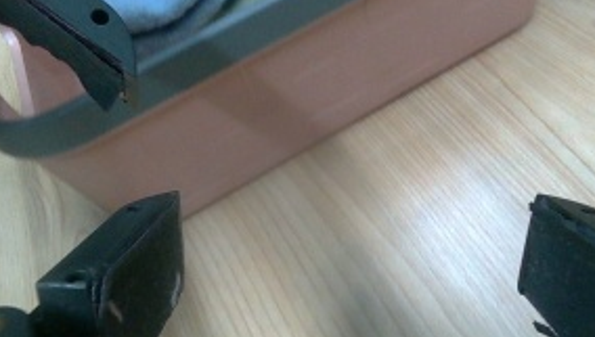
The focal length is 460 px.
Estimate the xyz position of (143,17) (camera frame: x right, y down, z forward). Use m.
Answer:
(-0.066, -0.065, 0.202)

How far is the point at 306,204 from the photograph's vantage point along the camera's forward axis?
0.209 meters

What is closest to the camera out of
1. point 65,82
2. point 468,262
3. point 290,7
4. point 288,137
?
point 290,7

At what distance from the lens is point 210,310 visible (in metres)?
0.189

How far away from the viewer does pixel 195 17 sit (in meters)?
0.207

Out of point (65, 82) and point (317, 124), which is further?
point (65, 82)

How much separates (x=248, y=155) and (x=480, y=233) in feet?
0.341

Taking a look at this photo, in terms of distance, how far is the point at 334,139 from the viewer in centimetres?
22.7

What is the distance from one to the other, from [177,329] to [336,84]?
12.4cm

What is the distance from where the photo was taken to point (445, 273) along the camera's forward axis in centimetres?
17.5

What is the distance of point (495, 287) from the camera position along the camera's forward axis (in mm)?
167

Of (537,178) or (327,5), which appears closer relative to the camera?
(327,5)

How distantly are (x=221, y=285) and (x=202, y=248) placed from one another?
0.87 inches

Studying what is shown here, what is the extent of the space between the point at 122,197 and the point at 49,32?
10.9 centimetres

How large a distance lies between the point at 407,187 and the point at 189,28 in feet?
0.393

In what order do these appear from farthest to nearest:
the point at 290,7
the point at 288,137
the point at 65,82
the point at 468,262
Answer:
the point at 65,82
the point at 288,137
the point at 468,262
the point at 290,7

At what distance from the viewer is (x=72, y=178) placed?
0.177 metres

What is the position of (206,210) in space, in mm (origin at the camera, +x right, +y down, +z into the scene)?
(-44, 20, 220)

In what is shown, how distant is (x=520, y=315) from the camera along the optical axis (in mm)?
160

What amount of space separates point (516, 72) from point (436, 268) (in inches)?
4.40

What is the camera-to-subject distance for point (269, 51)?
167mm

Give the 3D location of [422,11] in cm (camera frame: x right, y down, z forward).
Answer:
(5.1, -6.4, 19.1)
